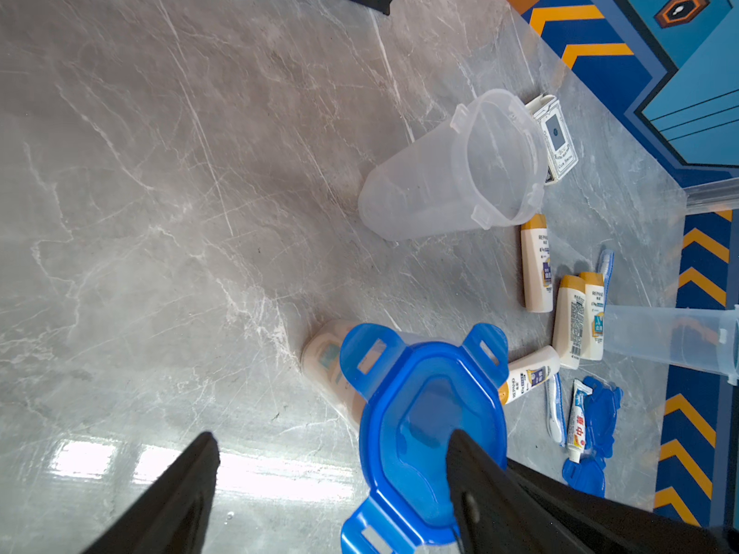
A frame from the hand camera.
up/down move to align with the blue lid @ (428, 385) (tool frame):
1.2 inches down
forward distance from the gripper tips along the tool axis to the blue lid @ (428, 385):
2.1 inches
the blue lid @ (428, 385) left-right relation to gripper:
right
